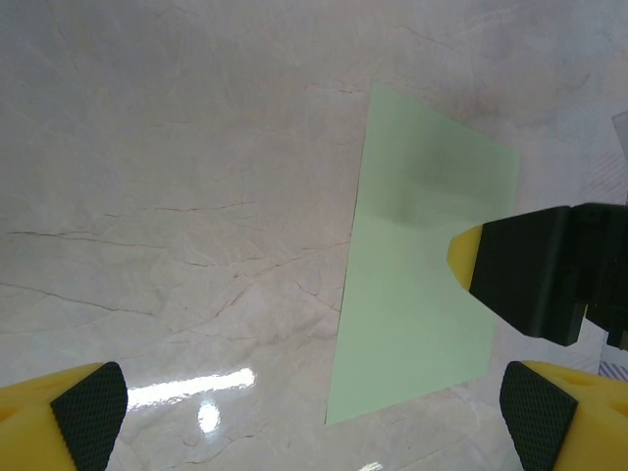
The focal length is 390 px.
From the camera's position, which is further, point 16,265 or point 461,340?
point 461,340

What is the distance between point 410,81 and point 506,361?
0.286 meters

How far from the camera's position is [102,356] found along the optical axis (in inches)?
5.57

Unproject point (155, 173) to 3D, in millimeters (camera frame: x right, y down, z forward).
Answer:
(-58, -24, 146)

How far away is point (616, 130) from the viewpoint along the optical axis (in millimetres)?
508

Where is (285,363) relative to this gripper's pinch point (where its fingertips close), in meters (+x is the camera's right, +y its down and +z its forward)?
(-0.013, 0.030, 0.104)

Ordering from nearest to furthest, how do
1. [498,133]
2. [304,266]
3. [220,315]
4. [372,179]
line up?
[220,315] → [304,266] → [372,179] → [498,133]

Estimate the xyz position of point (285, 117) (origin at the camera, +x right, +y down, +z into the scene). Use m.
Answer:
(-0.011, -0.056, 0.180)

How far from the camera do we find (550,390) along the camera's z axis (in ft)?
0.246

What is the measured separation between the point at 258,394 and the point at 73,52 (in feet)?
0.528

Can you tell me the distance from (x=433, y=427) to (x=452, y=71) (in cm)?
26.4

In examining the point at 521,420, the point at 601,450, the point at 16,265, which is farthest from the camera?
the point at 16,265

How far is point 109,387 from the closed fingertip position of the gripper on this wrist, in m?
0.046

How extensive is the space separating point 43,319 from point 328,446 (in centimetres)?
16.9

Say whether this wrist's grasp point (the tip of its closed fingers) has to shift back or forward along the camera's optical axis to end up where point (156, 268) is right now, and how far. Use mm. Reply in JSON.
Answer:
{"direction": "forward", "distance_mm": 58}

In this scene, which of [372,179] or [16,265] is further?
[372,179]

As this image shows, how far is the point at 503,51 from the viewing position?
0.983ft

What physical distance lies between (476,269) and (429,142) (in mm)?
98

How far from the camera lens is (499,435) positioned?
1.247 ft

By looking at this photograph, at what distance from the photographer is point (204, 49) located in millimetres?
152

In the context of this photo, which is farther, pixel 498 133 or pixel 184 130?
pixel 498 133

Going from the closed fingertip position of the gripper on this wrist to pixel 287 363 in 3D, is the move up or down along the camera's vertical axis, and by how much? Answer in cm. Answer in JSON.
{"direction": "down", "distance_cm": 3.0}

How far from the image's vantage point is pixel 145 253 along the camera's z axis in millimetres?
147

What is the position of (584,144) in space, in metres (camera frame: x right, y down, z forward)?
(0.316, -0.105, 0.436)

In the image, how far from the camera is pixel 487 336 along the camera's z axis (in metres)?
0.337

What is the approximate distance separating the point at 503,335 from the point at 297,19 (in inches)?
12.76

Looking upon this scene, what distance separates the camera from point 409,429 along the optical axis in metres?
0.277
